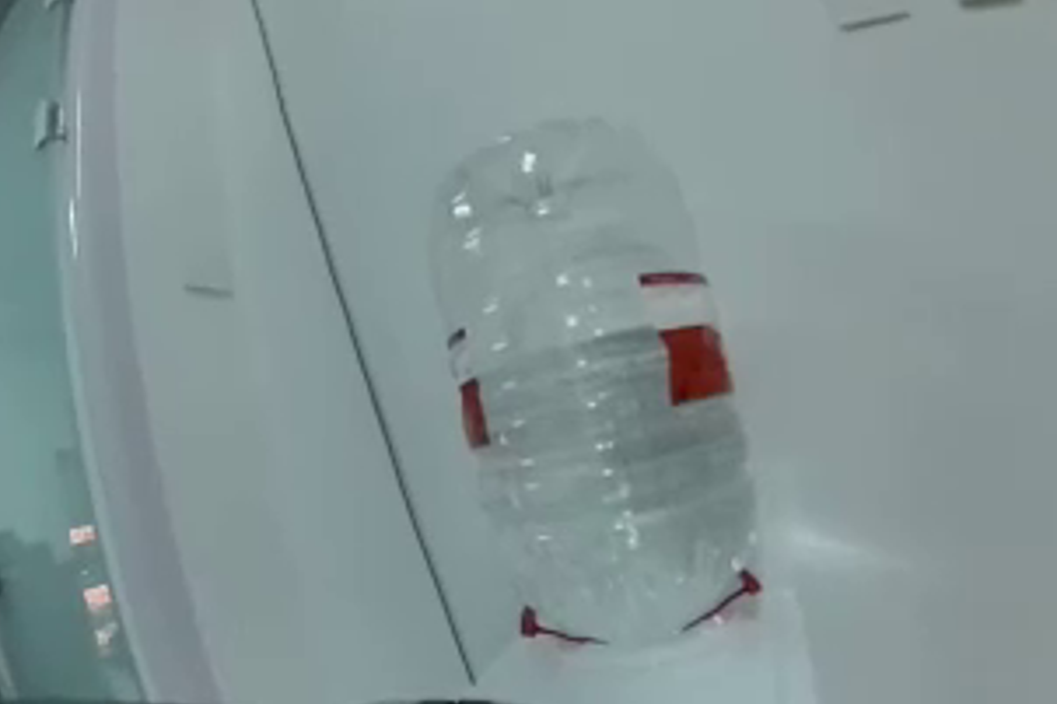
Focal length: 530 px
- the bottle near column 575, row 299 width estimate (centimetres): 22.5
- measured depth of the bottle near column 575, row 299 (centimetres): 39.4
